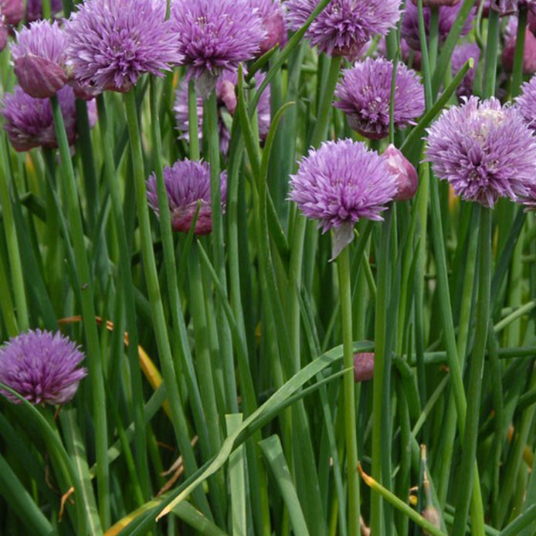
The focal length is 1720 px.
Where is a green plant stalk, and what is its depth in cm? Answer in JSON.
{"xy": [86, 315], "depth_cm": 54.3}
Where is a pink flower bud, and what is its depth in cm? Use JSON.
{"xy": [401, 173], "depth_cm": 48.5}
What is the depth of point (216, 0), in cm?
50.2
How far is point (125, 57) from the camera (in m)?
0.493
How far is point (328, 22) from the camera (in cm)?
51.5
